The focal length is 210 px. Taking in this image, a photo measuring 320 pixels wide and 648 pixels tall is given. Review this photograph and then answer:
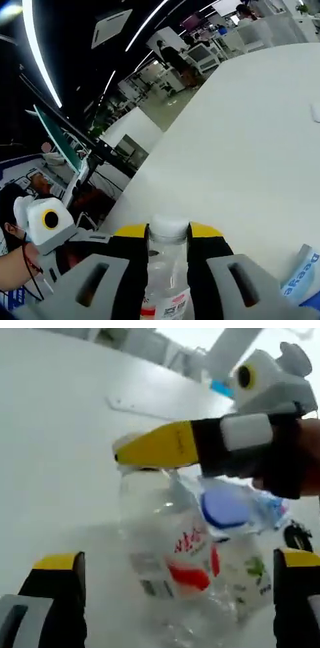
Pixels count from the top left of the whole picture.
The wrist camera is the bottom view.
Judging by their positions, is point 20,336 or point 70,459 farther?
point 20,336

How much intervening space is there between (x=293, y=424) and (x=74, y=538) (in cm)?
20.9

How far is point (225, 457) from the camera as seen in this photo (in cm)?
11.7

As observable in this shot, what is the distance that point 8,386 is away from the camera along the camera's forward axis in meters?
0.25

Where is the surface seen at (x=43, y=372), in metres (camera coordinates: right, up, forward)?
(-0.255, 0.236, 0.341)

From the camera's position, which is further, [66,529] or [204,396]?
[204,396]

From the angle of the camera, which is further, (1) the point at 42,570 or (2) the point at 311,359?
(2) the point at 311,359

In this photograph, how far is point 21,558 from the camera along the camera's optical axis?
136mm

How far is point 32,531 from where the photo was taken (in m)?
0.16

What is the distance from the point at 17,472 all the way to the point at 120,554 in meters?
0.14

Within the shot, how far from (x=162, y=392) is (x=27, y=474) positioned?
55.2cm

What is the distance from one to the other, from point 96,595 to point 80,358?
0.61m

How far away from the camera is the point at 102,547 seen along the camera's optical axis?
186mm

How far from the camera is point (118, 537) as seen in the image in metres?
0.20

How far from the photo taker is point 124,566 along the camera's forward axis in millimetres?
185

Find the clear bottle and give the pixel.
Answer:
[185, 562]

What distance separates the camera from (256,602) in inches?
6.59

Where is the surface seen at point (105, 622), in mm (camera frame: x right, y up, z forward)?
(-45, -109, 137)
